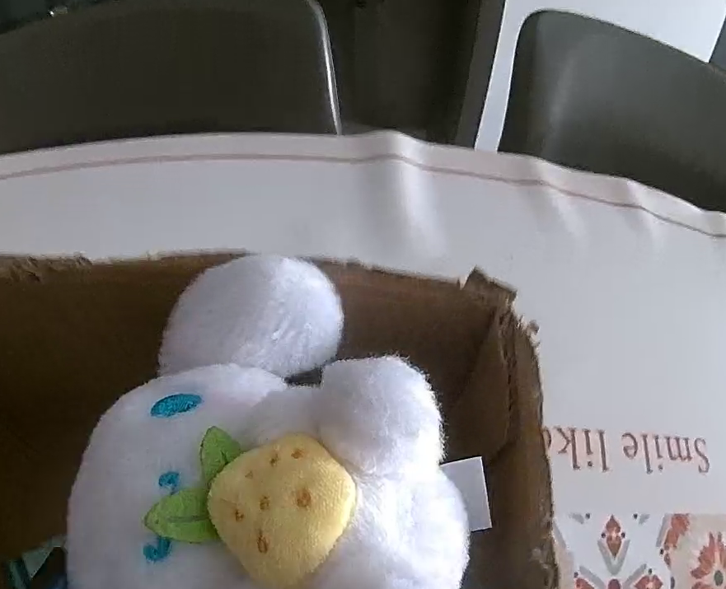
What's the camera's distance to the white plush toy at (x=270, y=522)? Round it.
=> 7 cm
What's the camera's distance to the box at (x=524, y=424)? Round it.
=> 12 cm
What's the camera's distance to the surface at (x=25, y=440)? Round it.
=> 23 cm
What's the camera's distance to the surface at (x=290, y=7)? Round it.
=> 36 cm
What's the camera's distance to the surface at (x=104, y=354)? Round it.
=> 16 cm
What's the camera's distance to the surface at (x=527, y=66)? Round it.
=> 43 cm
